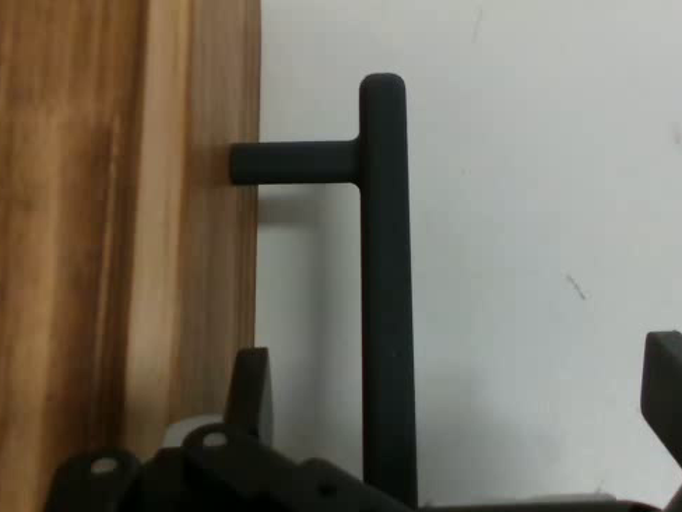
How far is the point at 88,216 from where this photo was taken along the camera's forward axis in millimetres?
179

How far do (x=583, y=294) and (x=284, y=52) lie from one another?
0.14m

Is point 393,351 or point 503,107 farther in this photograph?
point 503,107

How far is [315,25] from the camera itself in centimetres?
31.9

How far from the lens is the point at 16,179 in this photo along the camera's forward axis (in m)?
0.18

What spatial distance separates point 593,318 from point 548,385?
2.7 centimetres

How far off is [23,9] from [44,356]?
81 mm

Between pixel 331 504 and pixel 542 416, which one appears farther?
pixel 542 416

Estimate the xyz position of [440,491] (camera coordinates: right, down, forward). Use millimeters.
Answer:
(31, 74, 266)

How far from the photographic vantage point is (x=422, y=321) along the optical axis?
28.3cm

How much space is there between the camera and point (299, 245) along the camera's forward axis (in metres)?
0.29

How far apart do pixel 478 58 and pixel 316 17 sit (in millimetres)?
63

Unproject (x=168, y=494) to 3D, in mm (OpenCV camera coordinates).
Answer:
(-27, 37, 132)

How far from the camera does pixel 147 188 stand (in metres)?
0.18

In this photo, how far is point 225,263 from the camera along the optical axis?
0.23m

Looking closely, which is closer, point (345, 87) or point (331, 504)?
point (331, 504)

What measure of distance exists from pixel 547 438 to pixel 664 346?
104mm

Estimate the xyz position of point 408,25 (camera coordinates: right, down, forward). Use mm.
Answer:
(25, -85, 316)

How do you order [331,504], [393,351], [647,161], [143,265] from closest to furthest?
[331,504] < [143,265] < [393,351] < [647,161]

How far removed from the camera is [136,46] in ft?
0.62

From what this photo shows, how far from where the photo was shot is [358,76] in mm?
312

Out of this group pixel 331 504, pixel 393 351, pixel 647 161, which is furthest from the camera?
pixel 647 161
